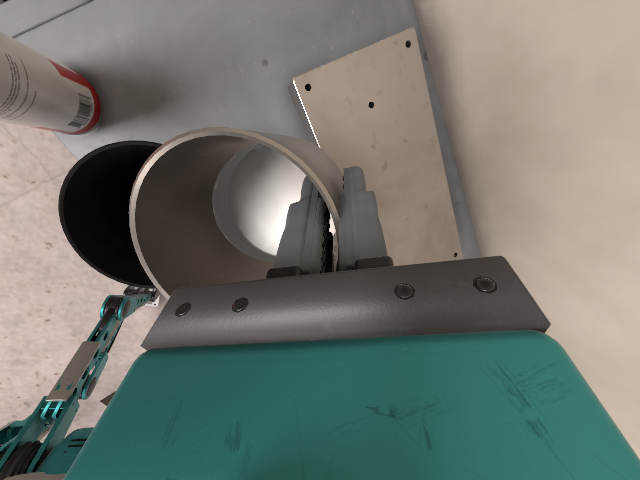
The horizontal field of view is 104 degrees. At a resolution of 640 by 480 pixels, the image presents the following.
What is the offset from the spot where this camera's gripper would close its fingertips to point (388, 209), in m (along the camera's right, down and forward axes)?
(0.089, -0.014, 0.208)

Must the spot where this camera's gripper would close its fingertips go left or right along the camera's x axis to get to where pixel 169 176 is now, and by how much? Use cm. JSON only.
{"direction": "left", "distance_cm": 8.6}

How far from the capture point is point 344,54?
318 millimetres

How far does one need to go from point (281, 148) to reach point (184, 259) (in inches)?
3.86

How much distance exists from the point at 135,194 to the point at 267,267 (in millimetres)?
108

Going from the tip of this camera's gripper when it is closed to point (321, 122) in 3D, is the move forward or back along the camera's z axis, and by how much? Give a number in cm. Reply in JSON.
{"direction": "forward", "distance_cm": 15.0}

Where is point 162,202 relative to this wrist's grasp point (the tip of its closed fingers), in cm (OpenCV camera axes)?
(-9.4, 1.0, -1.7)

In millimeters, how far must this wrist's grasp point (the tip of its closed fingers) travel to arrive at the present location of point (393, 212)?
233

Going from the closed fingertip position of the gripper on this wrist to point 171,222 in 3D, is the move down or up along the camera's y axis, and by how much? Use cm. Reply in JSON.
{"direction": "down", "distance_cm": 1.9}

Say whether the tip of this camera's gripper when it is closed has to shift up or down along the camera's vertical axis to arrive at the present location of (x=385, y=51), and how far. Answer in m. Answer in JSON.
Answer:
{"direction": "up", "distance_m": 0.195}

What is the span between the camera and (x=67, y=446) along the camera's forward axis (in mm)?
487

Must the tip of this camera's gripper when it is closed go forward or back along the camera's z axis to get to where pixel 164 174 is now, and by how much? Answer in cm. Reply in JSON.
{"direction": "back", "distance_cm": 2.9}

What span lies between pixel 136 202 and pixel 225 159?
0.232 ft

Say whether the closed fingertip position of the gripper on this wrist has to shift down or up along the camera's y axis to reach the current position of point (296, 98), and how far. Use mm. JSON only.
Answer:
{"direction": "up", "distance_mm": 139}

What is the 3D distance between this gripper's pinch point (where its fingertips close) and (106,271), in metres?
0.217

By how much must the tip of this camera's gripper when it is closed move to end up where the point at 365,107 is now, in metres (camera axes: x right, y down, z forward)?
(0.047, -0.135, 0.159)

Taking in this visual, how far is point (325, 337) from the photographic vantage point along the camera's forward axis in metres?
0.056

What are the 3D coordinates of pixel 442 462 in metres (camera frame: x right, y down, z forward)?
(0.018, 0.033, 0.036)

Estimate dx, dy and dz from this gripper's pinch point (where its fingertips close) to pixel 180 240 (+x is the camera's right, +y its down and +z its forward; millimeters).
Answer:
(-95, 30, 1)

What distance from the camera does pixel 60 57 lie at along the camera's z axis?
0.822 feet
